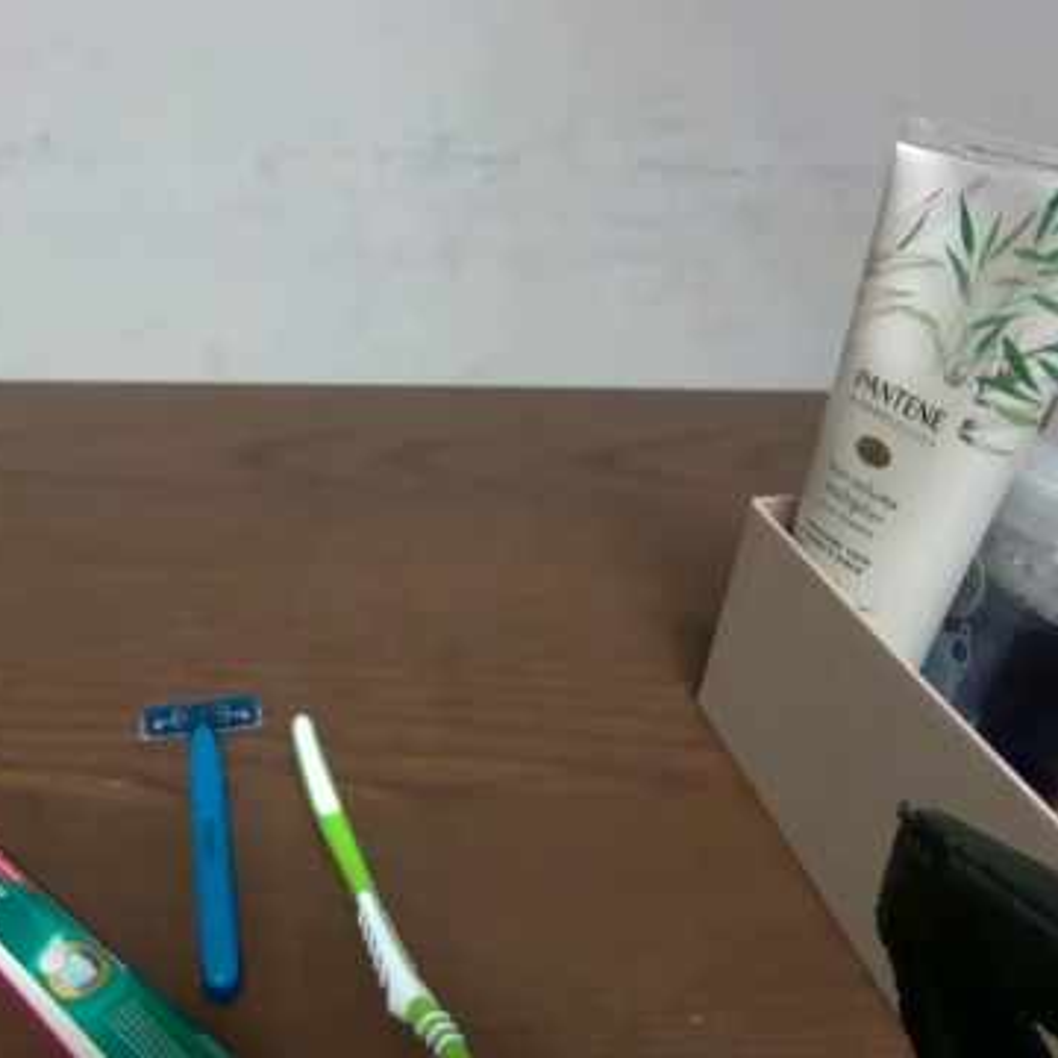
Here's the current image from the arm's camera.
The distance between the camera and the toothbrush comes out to 24.7 cm.
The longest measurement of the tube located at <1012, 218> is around 12.4 cm.
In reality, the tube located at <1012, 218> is 5.7 cm wide.
